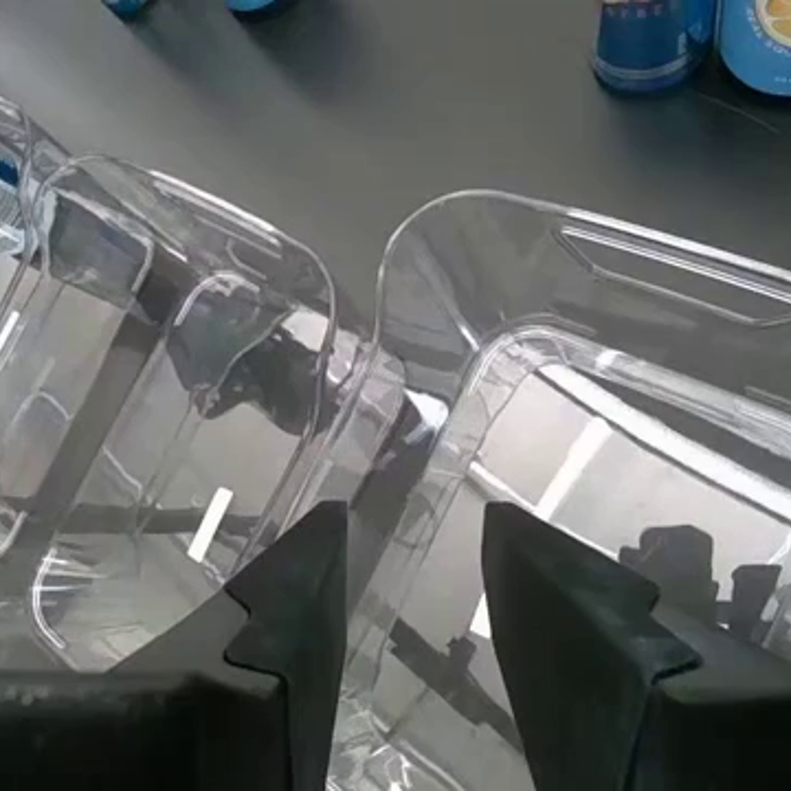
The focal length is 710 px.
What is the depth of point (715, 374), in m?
0.291
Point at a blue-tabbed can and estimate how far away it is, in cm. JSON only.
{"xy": [662, 36], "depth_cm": 28.1}
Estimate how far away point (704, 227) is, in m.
0.304
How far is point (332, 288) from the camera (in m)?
0.373
